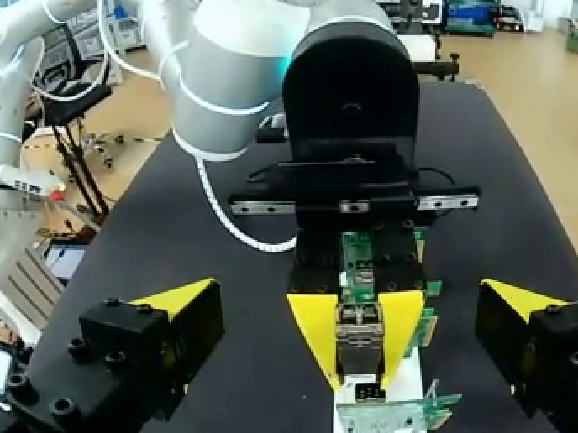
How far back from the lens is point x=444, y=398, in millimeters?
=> About 152 millimeters
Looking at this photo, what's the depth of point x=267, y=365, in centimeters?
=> About 33.6 centimeters
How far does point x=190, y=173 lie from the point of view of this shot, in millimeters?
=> About 591 millimeters
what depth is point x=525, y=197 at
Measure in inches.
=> About 16.8 inches
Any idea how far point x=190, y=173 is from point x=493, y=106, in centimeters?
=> About 60.2 centimeters
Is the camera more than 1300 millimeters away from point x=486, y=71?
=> Yep
